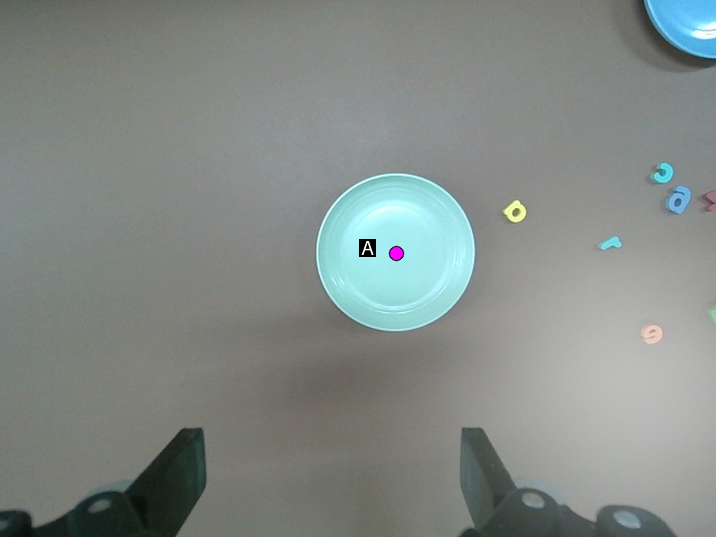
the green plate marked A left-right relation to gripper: Right.
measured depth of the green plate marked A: 55.8 cm.
